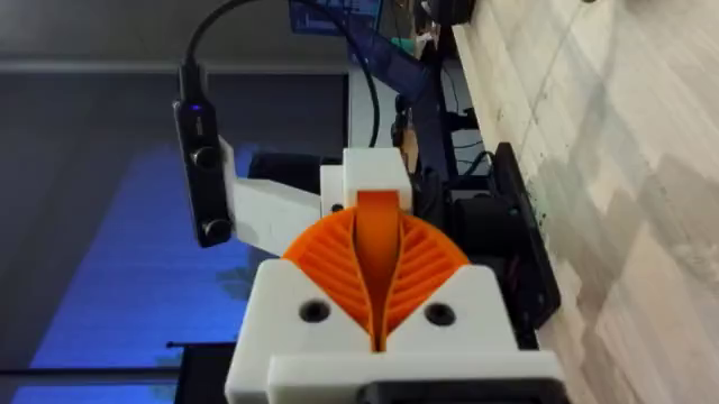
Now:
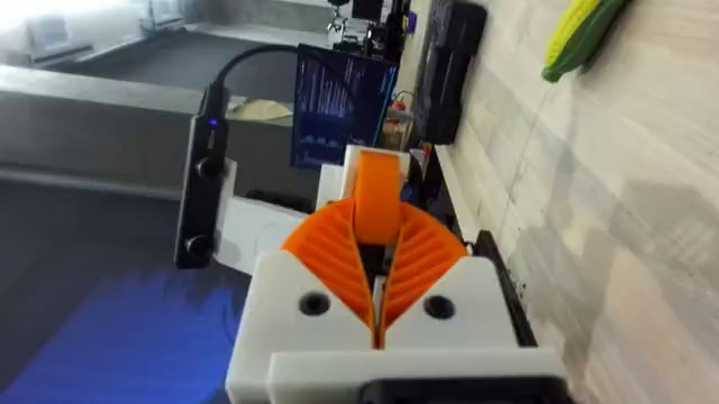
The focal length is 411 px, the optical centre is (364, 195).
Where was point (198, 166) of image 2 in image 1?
[193, 156]
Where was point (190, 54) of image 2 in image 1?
out of view
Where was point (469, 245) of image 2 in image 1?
[487, 154]
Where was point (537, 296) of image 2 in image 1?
[556, 232]
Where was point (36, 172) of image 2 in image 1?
[34, 65]
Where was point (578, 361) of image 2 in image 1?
[592, 309]
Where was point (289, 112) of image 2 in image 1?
out of view
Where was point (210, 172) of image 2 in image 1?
[207, 163]
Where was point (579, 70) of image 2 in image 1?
out of view
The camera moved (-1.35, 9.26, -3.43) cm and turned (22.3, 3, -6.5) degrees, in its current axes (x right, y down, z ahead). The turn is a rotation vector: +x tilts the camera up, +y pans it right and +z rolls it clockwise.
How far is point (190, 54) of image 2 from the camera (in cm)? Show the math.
Same point in image 1: out of view, so can't triangulate
Depth: about 348.9 cm
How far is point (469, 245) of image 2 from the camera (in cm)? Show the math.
Same point in image 1: (487, 154)
Lens distortion: small
Without the rotation = (487, 154) rotated by (-22.3, -3, 6.5) degrees = (463, 330)
Disparity in y = 330 - 245 = 85 px
Pixels from centre = 330 - 195 = 135 px
Depth = (focal length * move down - pixels from centre * move ahead) / disparity = (411 * 9.26 - 135 * (-3.43)) / 85 = (3805.86 - (-463.05)) / 85 = 4268.91 / 85 = 50.2 cm
